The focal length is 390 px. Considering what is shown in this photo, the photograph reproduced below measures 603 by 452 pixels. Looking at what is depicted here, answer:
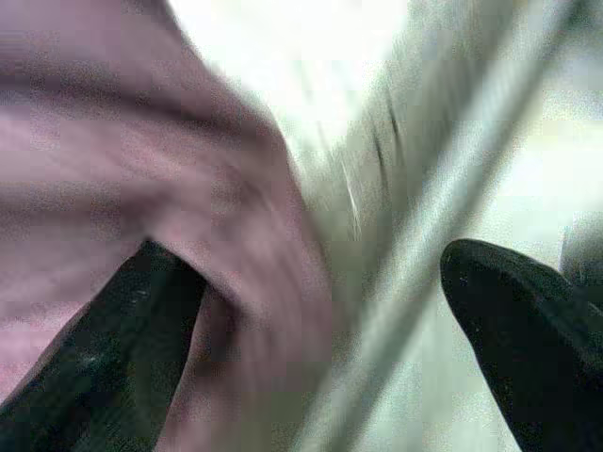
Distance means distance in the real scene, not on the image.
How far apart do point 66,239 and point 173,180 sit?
0.100 feet

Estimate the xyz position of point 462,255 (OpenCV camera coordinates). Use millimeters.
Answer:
(39, 8, 95)

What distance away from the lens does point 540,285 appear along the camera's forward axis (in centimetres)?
7.0

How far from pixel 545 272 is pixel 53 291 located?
10.7 cm

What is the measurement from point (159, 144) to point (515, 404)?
87 mm

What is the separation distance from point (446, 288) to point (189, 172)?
73 mm

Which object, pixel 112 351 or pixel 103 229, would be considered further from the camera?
pixel 103 229

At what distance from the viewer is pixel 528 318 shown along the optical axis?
0.226 ft

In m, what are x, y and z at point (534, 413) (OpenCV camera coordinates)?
(0.042, 0.035, 0.069)

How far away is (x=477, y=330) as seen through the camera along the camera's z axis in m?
0.09

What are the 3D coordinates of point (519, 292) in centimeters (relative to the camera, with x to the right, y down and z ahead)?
(4.0, 1.3, 7.1)

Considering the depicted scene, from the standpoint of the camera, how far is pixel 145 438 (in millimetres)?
68

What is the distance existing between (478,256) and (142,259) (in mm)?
72

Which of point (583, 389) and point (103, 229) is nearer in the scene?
point (583, 389)

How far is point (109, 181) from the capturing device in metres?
0.07

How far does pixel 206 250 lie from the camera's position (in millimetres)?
73

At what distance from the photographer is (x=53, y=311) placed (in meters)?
0.09

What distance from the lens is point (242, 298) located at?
0.272 feet

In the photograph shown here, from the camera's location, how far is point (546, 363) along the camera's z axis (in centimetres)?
6.5
